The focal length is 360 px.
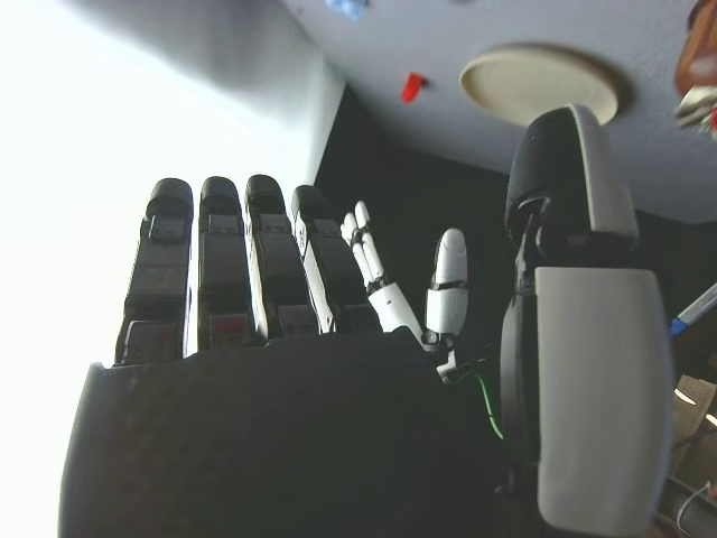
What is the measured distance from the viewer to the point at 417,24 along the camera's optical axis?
31.1cm

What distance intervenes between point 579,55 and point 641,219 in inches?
19.66

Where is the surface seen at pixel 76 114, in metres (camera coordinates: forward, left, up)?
(0.287, 0.240, 0.147)

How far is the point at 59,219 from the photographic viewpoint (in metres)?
0.308

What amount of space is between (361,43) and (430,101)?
0.136 meters

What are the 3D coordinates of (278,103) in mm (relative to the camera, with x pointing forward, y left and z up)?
(440, 103, 232)

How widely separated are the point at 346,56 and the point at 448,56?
0.143 m

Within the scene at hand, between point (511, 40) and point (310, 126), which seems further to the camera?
point (310, 126)

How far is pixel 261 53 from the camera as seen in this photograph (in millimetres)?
388

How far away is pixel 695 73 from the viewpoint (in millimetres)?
186

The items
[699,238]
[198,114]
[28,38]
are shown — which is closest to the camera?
[28,38]

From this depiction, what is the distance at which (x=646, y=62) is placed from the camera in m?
0.255

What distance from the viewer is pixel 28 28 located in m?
0.241

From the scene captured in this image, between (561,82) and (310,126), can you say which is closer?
(561,82)

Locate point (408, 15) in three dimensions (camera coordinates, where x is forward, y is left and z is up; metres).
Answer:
(0.301, -0.041, 0.239)

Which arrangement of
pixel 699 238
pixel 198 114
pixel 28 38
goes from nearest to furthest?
pixel 28 38
pixel 198 114
pixel 699 238

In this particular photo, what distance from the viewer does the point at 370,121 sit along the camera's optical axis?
0.648 m

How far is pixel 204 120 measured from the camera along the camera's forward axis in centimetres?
37.7

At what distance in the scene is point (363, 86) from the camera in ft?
1.685

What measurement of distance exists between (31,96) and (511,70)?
0.413 meters

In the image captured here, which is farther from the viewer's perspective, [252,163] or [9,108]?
[252,163]

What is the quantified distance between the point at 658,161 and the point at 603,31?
0.261 meters

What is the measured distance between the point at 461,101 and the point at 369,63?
12.3 cm
